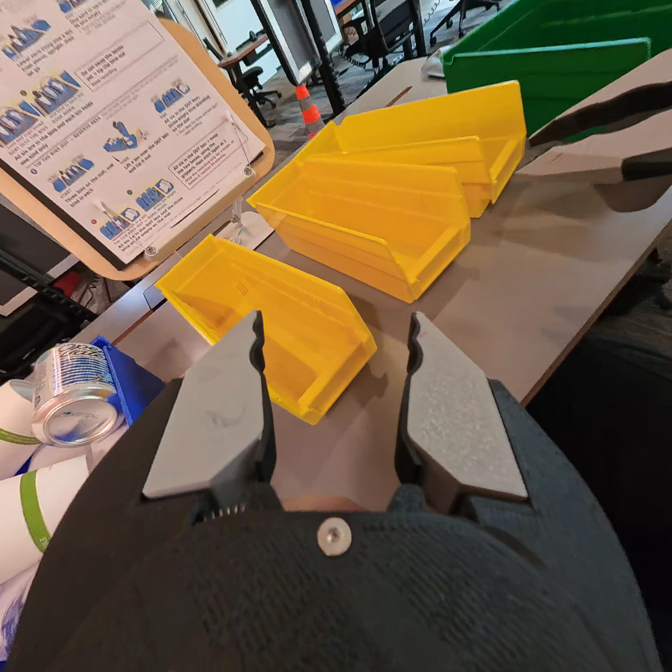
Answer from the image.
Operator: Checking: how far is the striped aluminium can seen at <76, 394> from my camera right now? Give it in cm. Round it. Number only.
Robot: 26
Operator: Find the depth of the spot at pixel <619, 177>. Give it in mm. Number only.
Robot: 157
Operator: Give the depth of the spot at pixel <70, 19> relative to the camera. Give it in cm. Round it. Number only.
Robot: 38
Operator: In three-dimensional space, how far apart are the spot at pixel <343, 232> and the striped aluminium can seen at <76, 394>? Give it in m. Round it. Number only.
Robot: 0.29
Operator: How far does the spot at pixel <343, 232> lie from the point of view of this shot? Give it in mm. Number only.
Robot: 283
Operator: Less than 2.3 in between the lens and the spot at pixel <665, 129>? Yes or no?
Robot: No
